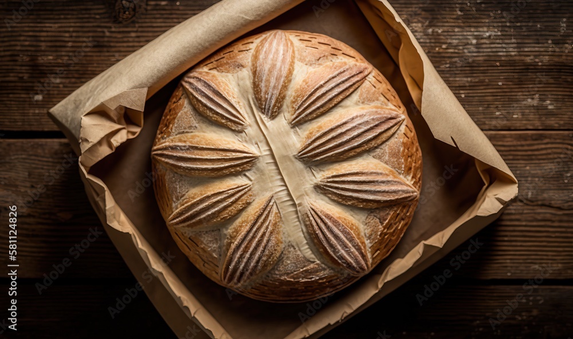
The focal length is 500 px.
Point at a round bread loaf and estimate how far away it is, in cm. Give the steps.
Position in the image: (286, 165)
Opposite edges: (254, 37), (318, 296)
Size in pixels = sqrt((318 - 254)**2 + (296 - 37)**2) = 267 px
Actual size ~ 23.5 cm
Distance from the camera = focal length * actual size / size in pixels = 500 * 23.5 / 267 = 44.0 cm
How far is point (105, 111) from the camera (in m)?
0.445
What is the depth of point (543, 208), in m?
0.520
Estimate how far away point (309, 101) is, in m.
0.431
